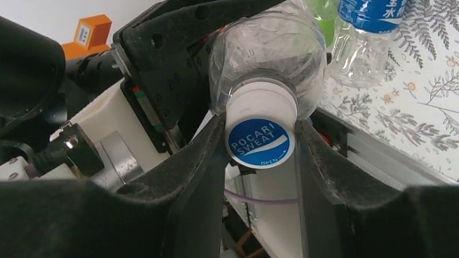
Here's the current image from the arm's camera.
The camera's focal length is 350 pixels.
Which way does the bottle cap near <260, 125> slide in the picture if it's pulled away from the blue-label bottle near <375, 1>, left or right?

Left

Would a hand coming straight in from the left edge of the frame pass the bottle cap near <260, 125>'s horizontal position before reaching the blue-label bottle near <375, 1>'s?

Yes

